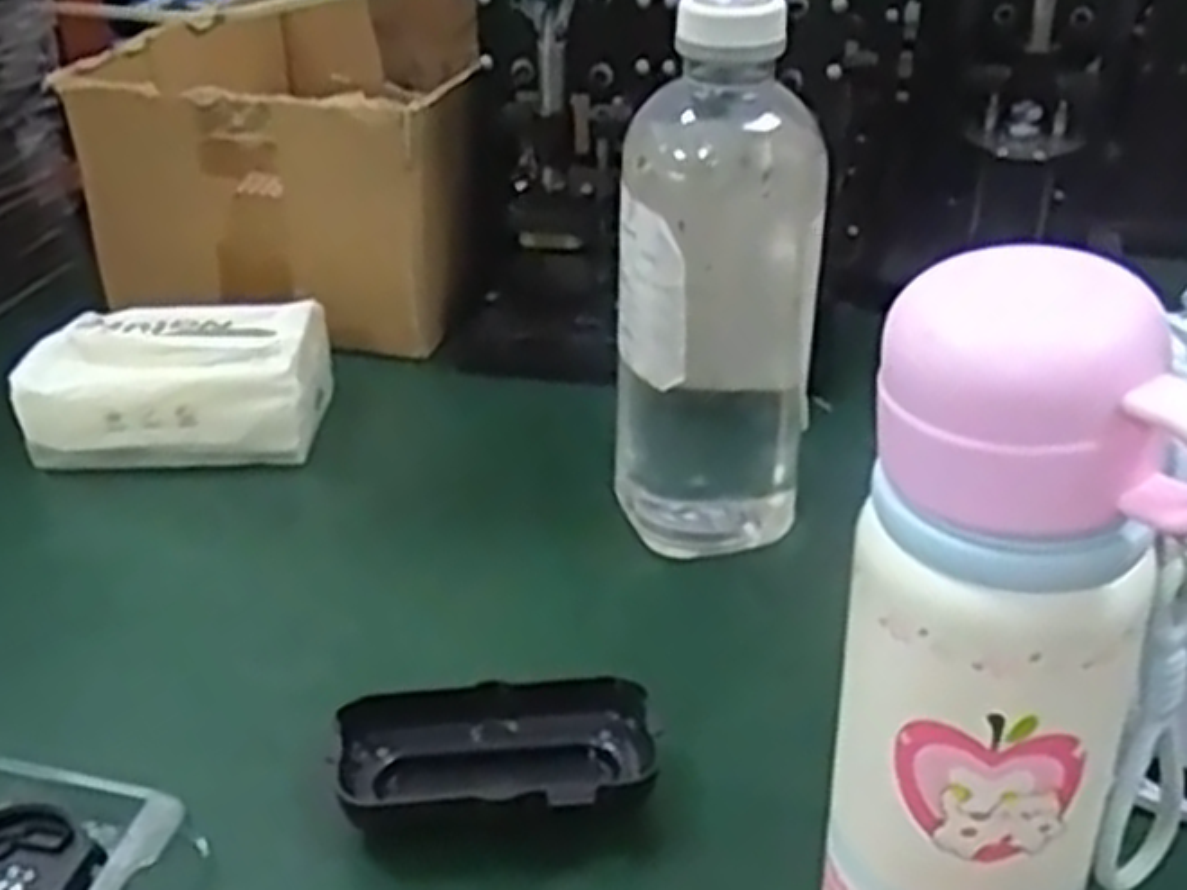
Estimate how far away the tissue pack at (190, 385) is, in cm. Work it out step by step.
Endpoints: (9, 395), (334, 381)
Physical size ~ 16.7 cm
Size in pixels = sqrt((334 - 9)**2 + (395 - 381)**2) = 325 px
Focal length ~ 1290 px
Depth = focal length * physical size / size in pixels = 1290 * 16.7 / 325 = 66.3 cm
